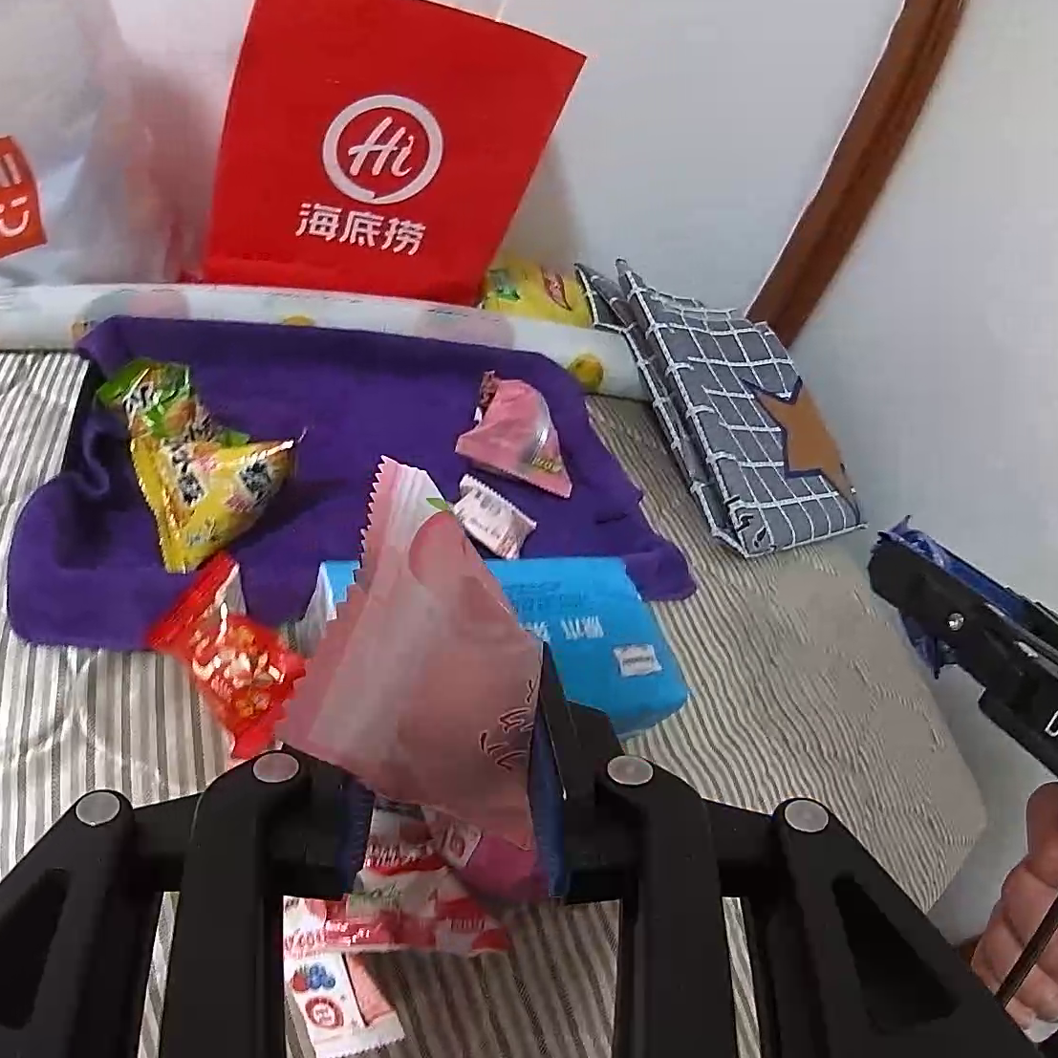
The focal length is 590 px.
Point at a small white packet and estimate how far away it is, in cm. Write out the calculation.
Pixel: (490, 518)
Edge pixels: (458, 497), (523, 543)
Size in pixels = √((523 − 458)² + (543 − 497)²) = 80 px
True size ≈ 4.4 cm
Distance = focal length × true size / size in pixels = 590 × 4.4 / 80 = 32.5 cm
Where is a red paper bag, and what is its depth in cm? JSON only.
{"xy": [385, 145], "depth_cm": 35.5}
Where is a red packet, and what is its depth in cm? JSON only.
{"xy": [232, 661], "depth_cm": 21.4}
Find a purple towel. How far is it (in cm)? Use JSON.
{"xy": [347, 375], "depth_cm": 40.6}
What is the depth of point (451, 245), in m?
0.429
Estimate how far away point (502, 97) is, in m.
0.337
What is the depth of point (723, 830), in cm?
6.7
